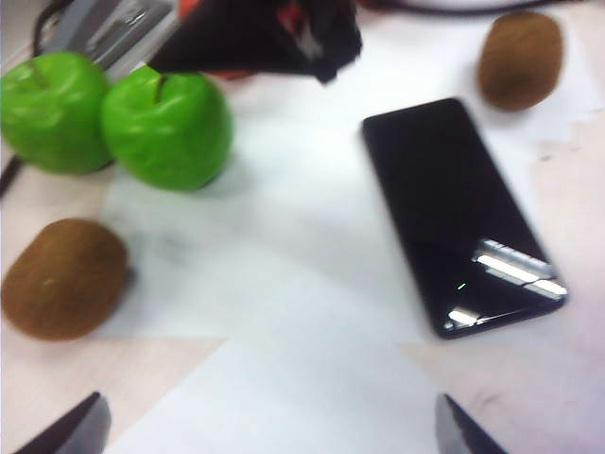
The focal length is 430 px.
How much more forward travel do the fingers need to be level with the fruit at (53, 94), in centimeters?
roughly 20.6 cm
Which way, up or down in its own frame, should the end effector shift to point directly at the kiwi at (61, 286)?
down
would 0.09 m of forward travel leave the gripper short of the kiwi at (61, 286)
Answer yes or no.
yes
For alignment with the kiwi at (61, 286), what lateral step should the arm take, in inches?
left 4.8 in
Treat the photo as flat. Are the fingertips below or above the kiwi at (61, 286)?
below
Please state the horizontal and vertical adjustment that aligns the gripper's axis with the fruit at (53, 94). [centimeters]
left 15.1 cm, up 2.3 cm
